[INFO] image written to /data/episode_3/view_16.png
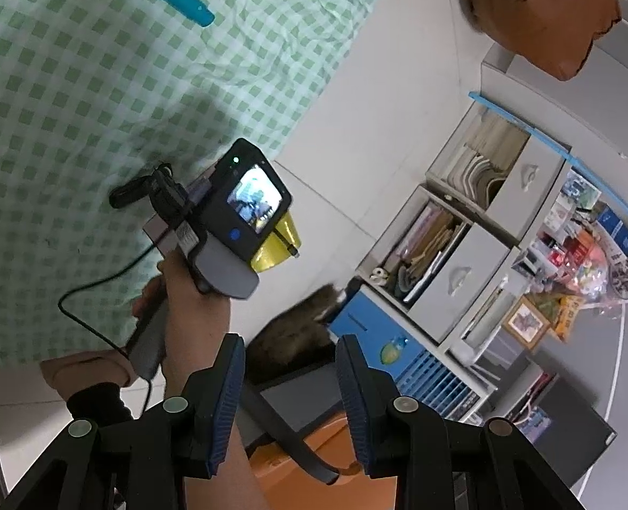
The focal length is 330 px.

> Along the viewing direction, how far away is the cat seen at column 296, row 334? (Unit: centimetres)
About 102cm.
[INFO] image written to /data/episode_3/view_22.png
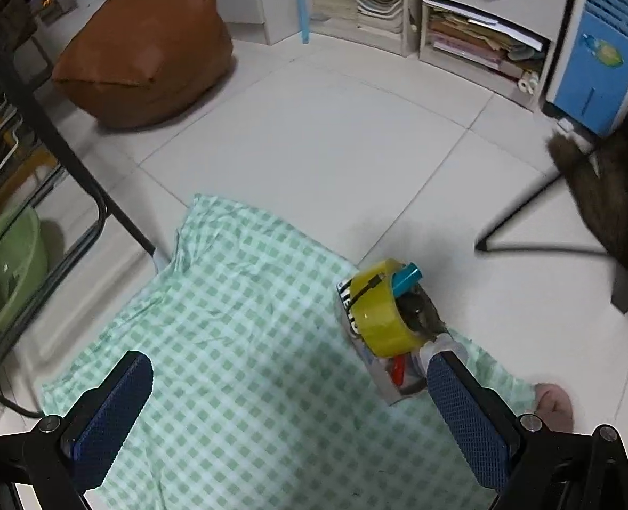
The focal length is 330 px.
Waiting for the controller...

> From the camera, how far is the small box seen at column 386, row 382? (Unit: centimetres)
About 43cm.
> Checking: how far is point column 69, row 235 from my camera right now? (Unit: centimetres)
About 73cm.
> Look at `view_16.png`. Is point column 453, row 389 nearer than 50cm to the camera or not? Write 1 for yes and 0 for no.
0
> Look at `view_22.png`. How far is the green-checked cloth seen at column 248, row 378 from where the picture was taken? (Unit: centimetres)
About 51cm.
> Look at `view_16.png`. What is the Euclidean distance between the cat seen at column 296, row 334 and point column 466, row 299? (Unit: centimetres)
About 59cm.
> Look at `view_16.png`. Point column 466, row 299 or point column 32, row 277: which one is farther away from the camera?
Point column 466, row 299.
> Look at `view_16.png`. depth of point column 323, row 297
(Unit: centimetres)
About 109cm.
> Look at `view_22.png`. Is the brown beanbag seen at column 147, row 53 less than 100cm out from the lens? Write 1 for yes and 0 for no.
1
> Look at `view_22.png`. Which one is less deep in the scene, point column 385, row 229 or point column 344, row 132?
Point column 385, row 229.
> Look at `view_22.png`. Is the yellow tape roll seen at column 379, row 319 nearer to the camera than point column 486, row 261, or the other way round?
The yellow tape roll seen at column 379, row 319.
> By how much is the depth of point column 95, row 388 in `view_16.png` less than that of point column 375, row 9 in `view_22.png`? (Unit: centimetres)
47cm.
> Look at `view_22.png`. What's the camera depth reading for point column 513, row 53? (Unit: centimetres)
About 68cm.
